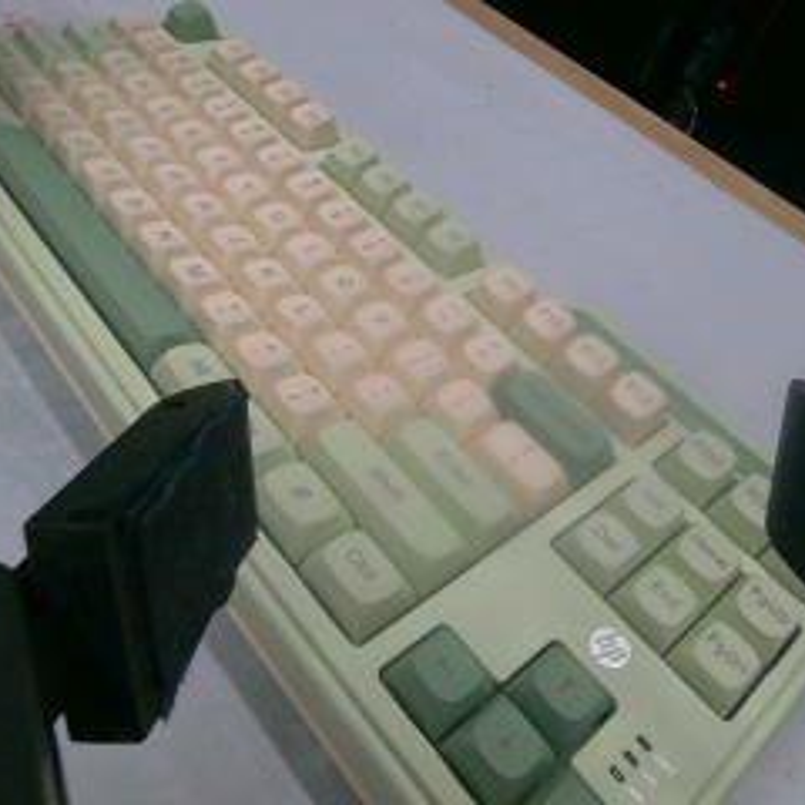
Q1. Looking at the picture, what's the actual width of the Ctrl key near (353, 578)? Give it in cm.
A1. Approx. 1.7 centimeters.

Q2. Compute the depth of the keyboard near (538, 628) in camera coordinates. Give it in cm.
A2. Approx. 17.1 centimeters.

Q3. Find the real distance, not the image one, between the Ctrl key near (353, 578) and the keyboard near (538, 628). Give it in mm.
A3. Approx. 45 millimeters.

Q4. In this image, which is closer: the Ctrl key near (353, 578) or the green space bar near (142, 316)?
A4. The Ctrl key.

